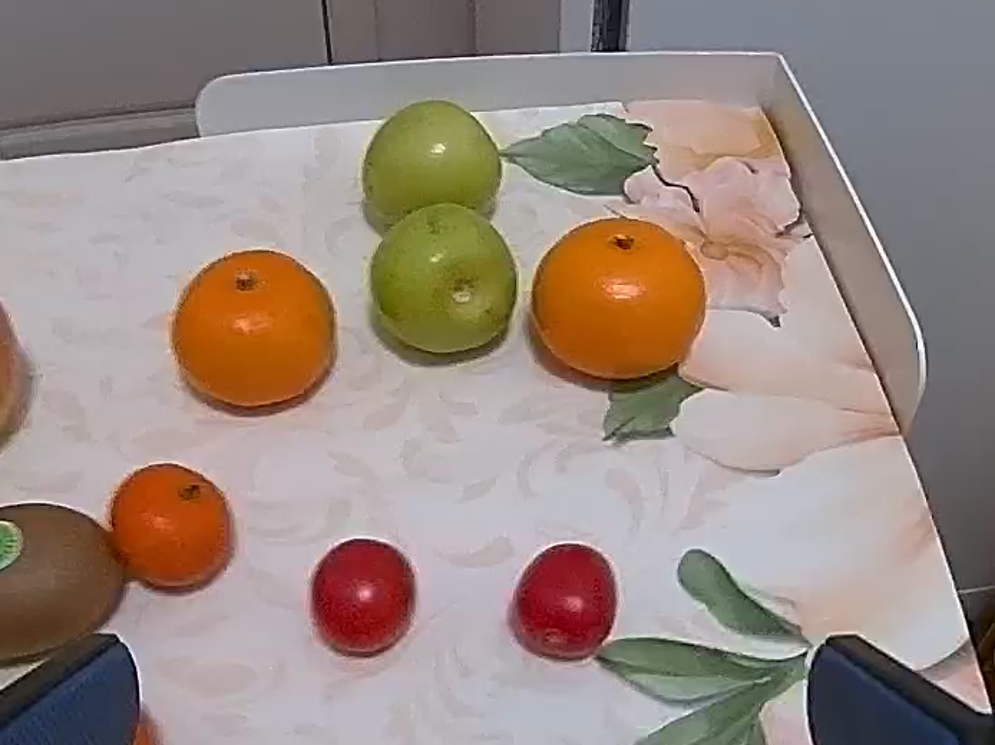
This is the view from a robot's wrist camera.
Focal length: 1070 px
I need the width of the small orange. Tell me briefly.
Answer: Close to 39 mm.
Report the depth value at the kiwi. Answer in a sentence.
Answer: It's about 295 mm away.
